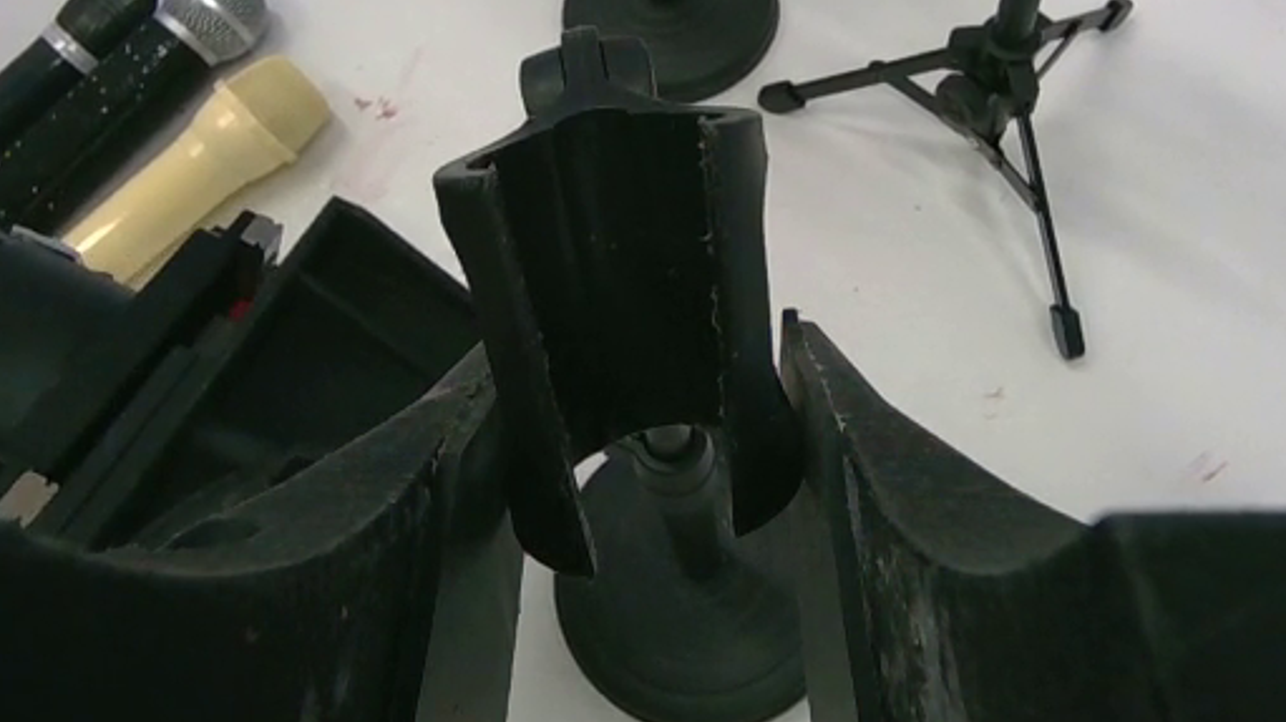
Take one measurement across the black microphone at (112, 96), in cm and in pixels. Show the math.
Physical size: about 4.1 cm
Edges: (90, 73), (150, 134)
Apparent size = sqrt((150 - 90)^2 + (134 - 73)^2) = 86 px
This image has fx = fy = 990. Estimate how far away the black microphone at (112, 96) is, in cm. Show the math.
Distance = focal length * physical size / apparent size = 990 * 4.1 / 86 = 47.2 cm
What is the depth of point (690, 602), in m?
0.366
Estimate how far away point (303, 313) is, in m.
0.219
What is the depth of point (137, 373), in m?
0.195
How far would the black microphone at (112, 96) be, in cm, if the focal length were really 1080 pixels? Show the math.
Distance = focal length * physical size / apparent size = 1080 * 4.1 / 86 = 51.5 cm
